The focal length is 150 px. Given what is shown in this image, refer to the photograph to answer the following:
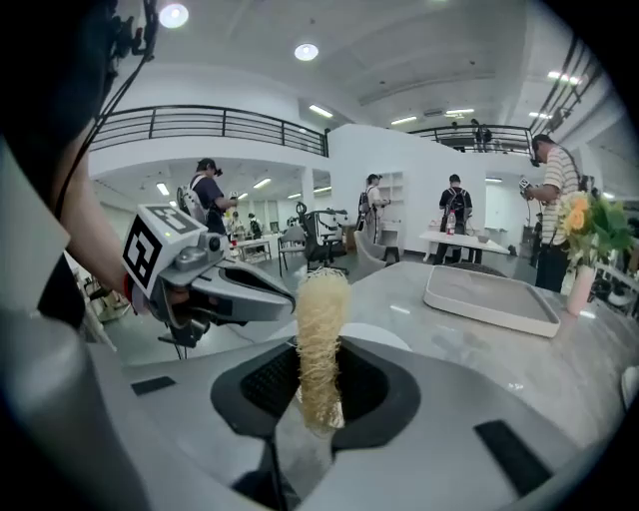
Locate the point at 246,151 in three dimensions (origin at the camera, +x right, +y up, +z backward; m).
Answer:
(-1.578, 2.314, -2.664)

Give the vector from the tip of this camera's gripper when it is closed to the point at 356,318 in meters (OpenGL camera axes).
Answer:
(0.076, -0.059, -0.158)

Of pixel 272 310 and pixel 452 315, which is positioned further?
pixel 452 315

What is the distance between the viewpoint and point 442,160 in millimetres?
2299

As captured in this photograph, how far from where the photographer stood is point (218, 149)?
2.312 metres

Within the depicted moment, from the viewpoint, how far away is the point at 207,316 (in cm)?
13.8

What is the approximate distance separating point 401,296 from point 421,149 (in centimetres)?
383.3

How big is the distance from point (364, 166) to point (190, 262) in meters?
4.134

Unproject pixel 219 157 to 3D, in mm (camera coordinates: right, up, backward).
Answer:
(-2018, 2043, -2375)

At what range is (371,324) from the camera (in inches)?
9.63

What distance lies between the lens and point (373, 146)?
10.001 feet

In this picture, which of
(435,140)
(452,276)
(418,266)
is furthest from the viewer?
(435,140)

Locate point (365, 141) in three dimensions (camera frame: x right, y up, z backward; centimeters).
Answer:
(115.7, 292.3, -311.9)

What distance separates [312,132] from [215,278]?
16.329 feet

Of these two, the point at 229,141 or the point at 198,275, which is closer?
the point at 198,275

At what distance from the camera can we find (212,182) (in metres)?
1.114

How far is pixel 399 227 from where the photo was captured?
307.8 centimetres

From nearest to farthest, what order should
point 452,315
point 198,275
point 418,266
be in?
point 198,275 < point 452,315 < point 418,266

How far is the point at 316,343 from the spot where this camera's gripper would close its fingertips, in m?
0.028

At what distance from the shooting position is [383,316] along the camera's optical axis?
26.2 cm

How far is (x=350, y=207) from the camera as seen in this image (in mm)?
3825

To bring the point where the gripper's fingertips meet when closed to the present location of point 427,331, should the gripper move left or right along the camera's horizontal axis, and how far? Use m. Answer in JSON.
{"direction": "right", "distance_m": 0.188}

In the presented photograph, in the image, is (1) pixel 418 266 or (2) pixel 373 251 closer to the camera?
(1) pixel 418 266

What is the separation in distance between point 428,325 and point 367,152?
415.2 centimetres

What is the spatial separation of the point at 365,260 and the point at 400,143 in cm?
342.5

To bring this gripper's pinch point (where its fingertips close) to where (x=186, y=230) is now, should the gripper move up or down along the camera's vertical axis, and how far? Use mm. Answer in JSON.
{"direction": "up", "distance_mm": 85}

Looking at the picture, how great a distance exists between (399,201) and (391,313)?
352.7cm
